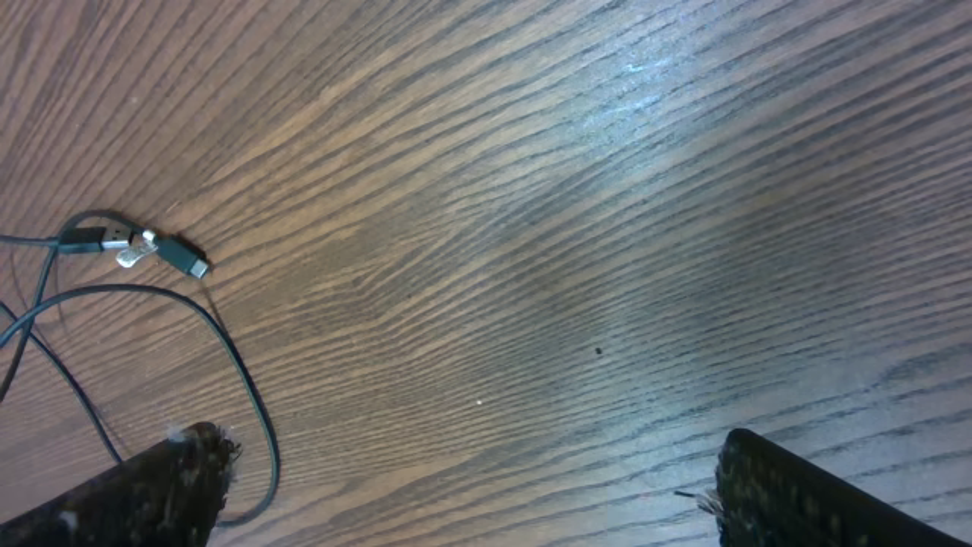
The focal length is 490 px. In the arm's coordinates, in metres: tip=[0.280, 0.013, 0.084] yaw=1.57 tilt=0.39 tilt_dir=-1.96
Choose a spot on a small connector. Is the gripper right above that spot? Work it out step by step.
Small connector: pixel (176, 251)
Going straight down, the gripper lands at: (575, 298)
Gap right in the image ≈ -0.202 m
Gap up in the image ≈ 0.000 m
Image right, in the arm's axes = (cos(yaw), sin(yaw)) = (cos(1.57), sin(1.57)) = (0.001, 1.000)
Image up, in the arm's axes = (-sin(yaw), cos(yaw)) = (-1.000, 0.001)
Move = gap right * image right + gap up * image up = -0.202 * (0.001, 1.000) + 0.000 * (-1.000, 0.001) = (0.000, -0.202) m
Goal = tip + move = (0.280, 0.013) + (0.000, -0.202) = (0.280, -0.189) m
Length of the move = sqrt(0.000^2 + (-0.202)^2) = 0.202 m
Lined up (within 0.02 m)? 0.202 >= 0.02, so no
